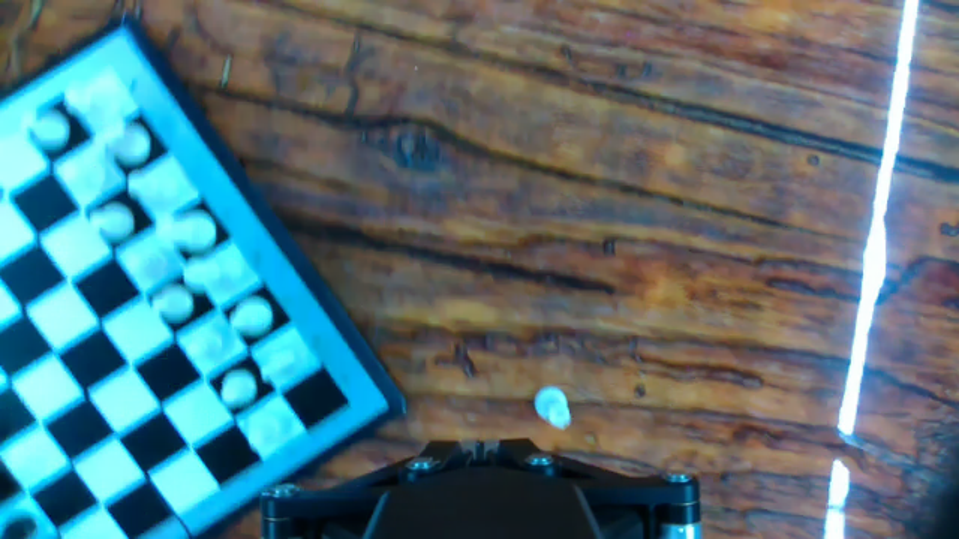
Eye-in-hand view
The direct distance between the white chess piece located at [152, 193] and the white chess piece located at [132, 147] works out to 2.1 cm.
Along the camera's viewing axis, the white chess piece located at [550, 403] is 32.1 cm out.
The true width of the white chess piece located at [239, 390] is 1.6 cm.
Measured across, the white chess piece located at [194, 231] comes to 2.1 cm.
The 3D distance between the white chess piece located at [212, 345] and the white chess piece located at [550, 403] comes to 15.5 cm.
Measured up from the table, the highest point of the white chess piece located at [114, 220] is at 1.7 cm.
